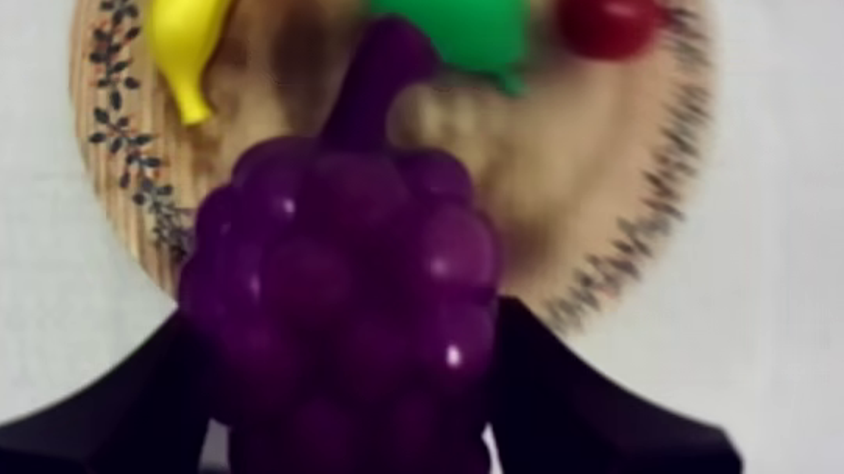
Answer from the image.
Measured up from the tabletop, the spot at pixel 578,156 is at 0.0 centimeters.
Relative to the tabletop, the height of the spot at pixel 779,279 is 0.0 centimeters.
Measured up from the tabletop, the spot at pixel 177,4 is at 3.1 centimeters.
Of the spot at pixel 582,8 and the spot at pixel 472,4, the spot at pixel 472,4 is higher.
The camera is 26.1 centimeters above the tabletop.
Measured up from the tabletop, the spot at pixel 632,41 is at 3.4 centimeters.
